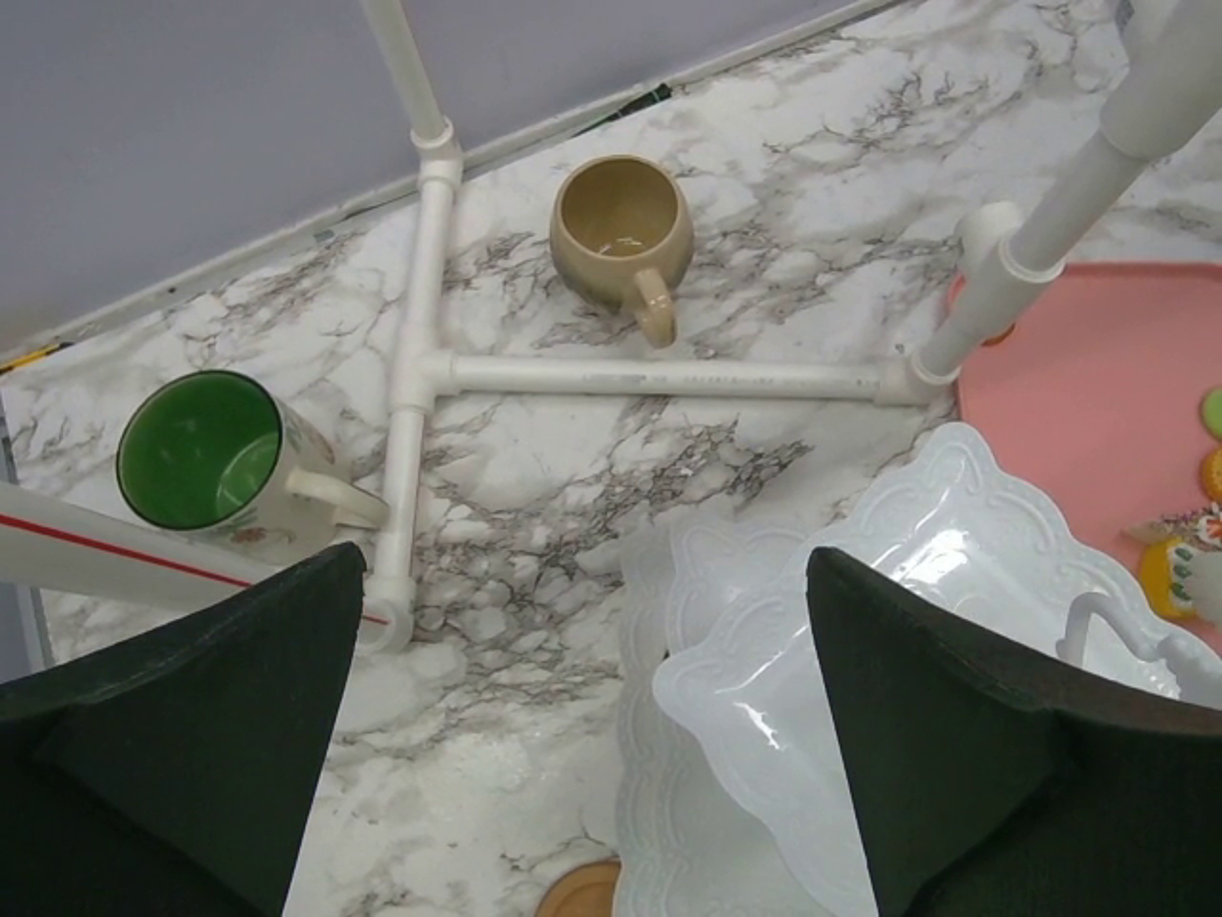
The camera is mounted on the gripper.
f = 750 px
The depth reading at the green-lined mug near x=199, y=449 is 48.5 cm.
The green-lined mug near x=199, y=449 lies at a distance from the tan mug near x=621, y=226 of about 32.7 cm.
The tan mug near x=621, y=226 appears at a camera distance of 54.8 cm.
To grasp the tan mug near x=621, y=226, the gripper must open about 9.7 cm.
